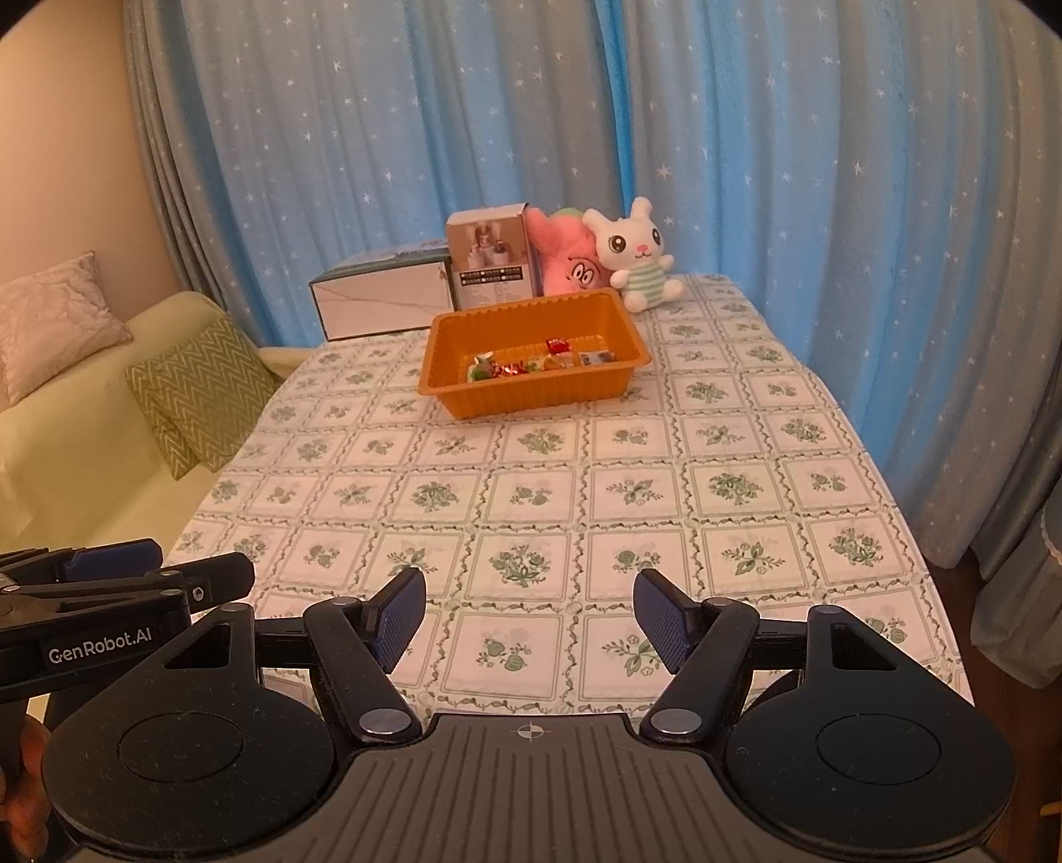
Prompt: Looking at this image, is the orange tray @ [588, 318] too wide for a gripper whose fingers open to 54 centimetres? True or false?
Response: False.

Prompt: Which direction, right or left, would a robot push the green cushion @ [204, 393] to get it to the white plush rabbit @ [628, 243]?
Response: Right.

Prompt: In the wrist camera image, which vertical direction is the white plush rabbit @ [628, 243] from the green cushion @ [204, 393]? Reply with down or up.
Response: Up.

Prompt: If the orange tray @ [588, 318] were picked up and set down at the green cushion @ [204, 393], which way would it have moved across the image: left or right?
Response: Left.

Prompt: is the green cushion @ [204, 393] farther from the camera than the white plush rabbit @ [628, 243] or closer? one word please
Response: Farther.

Prompt: Depth check: is the orange tray @ [588, 318] closer to or farther from the camera than the green cushion @ [204, 393] is? Answer closer or farther.
Response: Closer.

